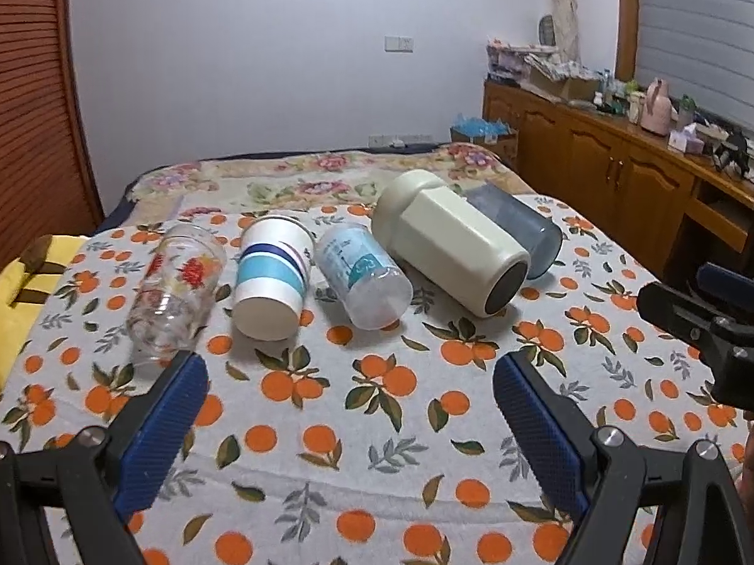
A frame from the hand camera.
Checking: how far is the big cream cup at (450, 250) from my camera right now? 30.4 cm
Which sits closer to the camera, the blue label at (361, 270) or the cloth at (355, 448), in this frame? The cloth
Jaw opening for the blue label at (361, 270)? 5.2 cm
